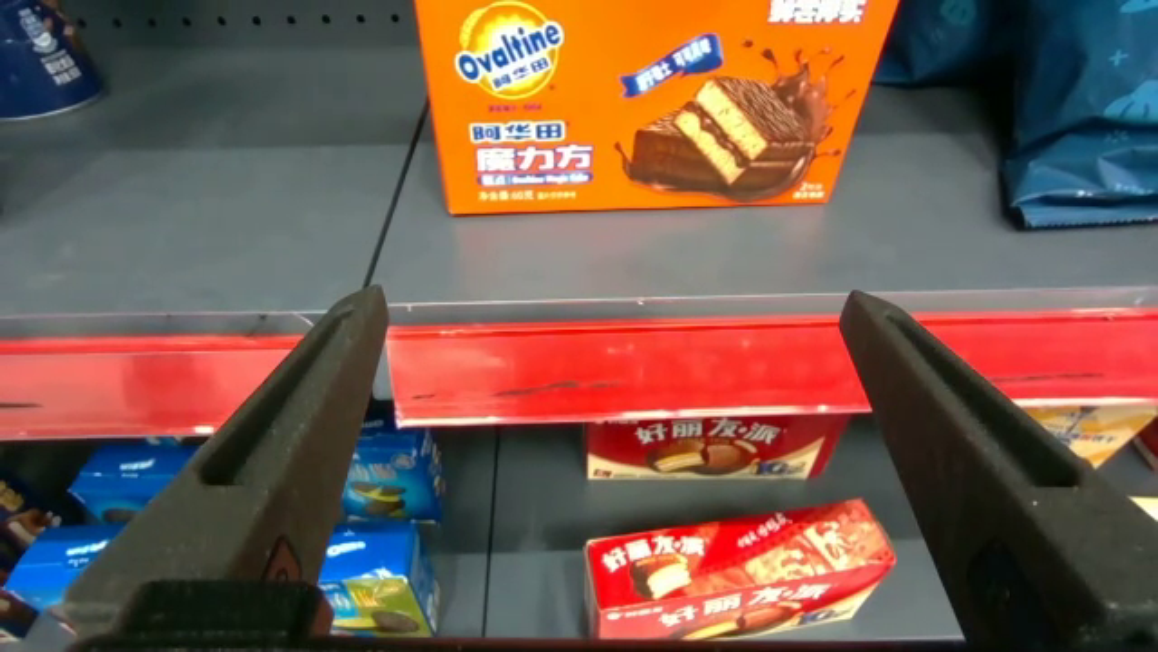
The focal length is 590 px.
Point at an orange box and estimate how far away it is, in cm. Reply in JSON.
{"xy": [625, 102], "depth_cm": 24.3}
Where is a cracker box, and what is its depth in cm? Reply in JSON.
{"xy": [757, 576], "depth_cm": 46.7}
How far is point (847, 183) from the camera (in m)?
0.30
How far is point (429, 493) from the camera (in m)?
0.56
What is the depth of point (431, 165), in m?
0.31
